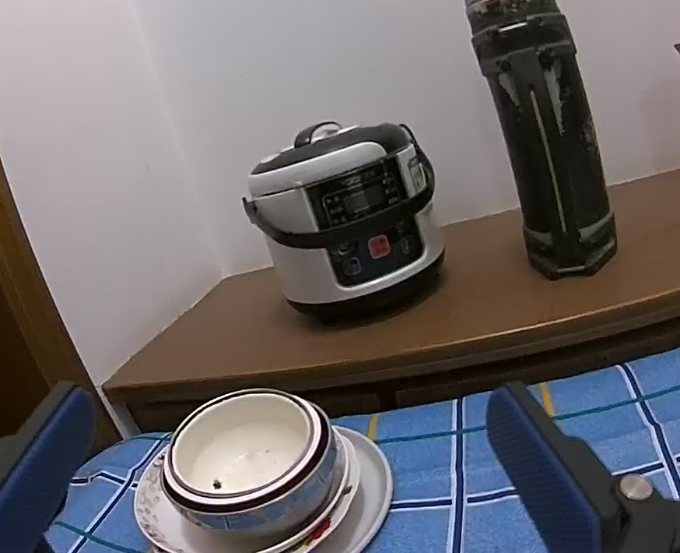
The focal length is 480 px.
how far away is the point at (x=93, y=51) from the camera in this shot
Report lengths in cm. 64.5cm
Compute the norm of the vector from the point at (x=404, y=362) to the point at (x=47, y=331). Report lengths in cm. 41.4cm
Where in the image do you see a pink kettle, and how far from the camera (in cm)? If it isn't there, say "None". None
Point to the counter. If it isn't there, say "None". (x=664, y=244)
